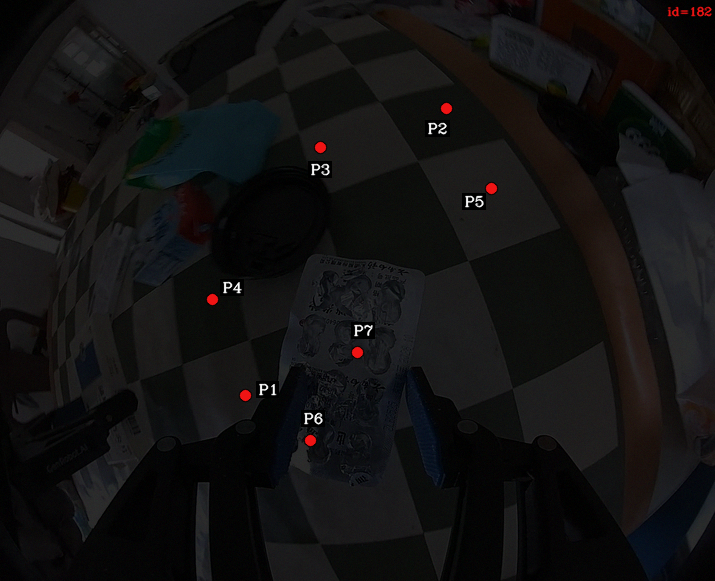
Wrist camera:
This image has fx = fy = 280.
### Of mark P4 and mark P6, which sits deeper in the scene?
mark P4

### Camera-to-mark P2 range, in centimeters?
around 14.7 cm

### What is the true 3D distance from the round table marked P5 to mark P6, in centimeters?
around 16.3 cm

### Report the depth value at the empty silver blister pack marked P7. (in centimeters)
around 12.0 cm

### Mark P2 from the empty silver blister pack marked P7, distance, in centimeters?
around 17.1 cm

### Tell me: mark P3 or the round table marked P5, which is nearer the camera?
the round table marked P5

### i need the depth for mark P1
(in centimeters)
around 14.8 cm

